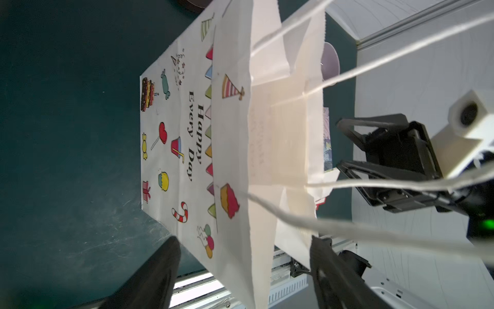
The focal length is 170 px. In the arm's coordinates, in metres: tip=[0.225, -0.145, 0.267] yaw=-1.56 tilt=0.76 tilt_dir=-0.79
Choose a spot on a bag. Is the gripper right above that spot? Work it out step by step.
Bag: pixel (225, 105)
Where the gripper would land: (216, 225)
Error right in the picture: about -0.002 m
Error up in the picture: about 0.077 m
Picture right, in the arm's axes = (cos(yaw), sin(yaw)) = (cos(-1.56), sin(-1.56)) = (0.011, -1.000)
Picture up, in the arm's axes = (-sin(yaw), cos(yaw)) = (1.000, 0.011)
Move = error right * picture right + error up * picture up = -0.002 * (0.011, -1.000) + 0.077 * (1.000, 0.011) = (0.077, 0.003) m
Target = tip + move = (0.225, -0.145) + (0.077, 0.003) = (0.302, -0.142) m
Distance to move = sqrt(0.077^2 + 0.003^2) = 0.077 m
Lined up (within 0.02 m)? 0.077 >= 0.02, so no
